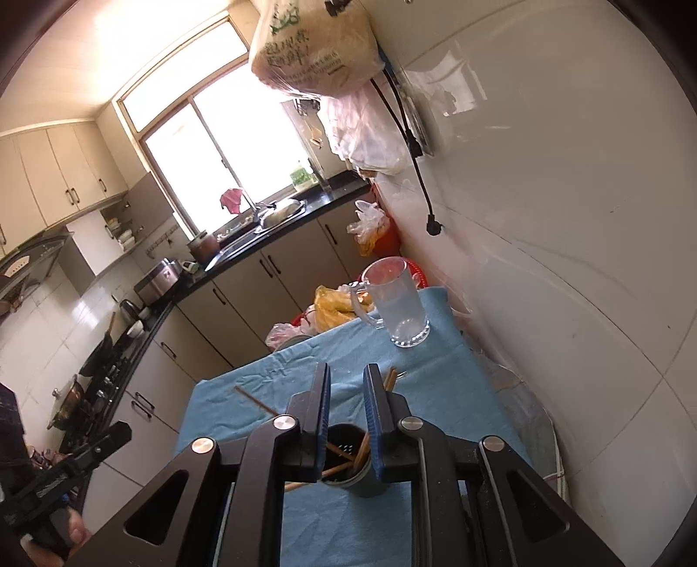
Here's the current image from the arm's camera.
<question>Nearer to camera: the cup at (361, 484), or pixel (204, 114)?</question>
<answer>the cup at (361, 484)</answer>
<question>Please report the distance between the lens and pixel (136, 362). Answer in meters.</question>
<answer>1.042 m</answer>
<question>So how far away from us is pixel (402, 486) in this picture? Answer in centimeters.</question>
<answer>29.0 cm</answer>
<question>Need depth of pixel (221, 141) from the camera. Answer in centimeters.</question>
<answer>158.2 cm</answer>
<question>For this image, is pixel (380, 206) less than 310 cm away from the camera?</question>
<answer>yes</answer>
